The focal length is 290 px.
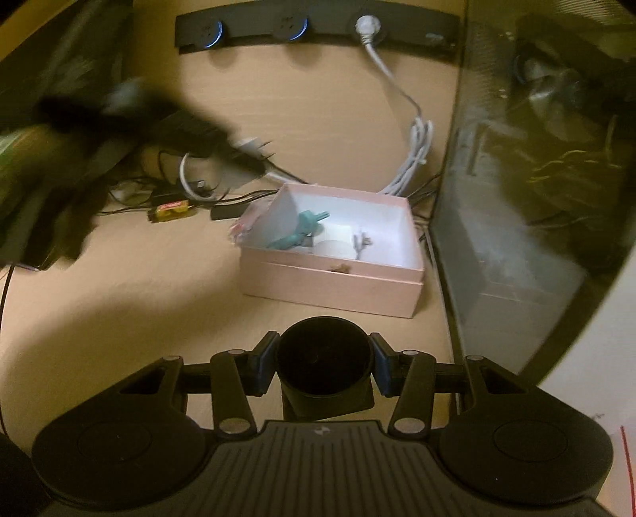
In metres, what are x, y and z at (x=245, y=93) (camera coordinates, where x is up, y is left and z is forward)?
(0.309, 0.135, 0.452)

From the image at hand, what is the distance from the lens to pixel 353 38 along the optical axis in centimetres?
36.8

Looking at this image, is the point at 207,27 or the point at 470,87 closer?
the point at 470,87

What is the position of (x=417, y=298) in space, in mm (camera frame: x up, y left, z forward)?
(-35, -105, 309)

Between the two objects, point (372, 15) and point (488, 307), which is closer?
point (488, 307)

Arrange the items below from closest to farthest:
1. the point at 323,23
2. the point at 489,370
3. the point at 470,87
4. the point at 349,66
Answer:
1. the point at 489,370
2. the point at 470,87
3. the point at 323,23
4. the point at 349,66

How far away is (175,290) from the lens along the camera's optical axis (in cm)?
33.9

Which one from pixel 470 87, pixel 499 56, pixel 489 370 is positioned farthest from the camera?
pixel 470 87

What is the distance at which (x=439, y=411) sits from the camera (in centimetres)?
22.8

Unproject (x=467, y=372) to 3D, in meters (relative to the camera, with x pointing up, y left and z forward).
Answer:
(-0.033, -0.045, 0.079)

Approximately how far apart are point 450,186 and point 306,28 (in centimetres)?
33.2

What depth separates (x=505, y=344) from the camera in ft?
0.566

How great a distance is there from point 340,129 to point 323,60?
12.7 centimetres

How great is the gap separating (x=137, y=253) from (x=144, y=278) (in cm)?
7.0

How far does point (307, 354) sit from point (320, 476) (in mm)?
76

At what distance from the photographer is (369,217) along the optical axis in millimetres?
467

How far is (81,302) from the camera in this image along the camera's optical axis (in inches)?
11.78

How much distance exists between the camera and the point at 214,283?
35.5 centimetres

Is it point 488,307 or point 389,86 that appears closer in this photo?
point 488,307

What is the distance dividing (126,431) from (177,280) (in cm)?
34.0

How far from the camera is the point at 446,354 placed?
0.287 m

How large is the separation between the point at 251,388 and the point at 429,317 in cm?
28.3

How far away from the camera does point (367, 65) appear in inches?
15.48
